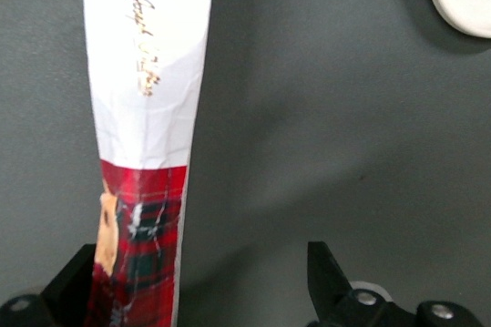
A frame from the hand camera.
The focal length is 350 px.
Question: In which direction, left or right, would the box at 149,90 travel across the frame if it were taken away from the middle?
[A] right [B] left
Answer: [B]

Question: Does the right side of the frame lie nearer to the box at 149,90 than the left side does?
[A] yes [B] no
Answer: [B]

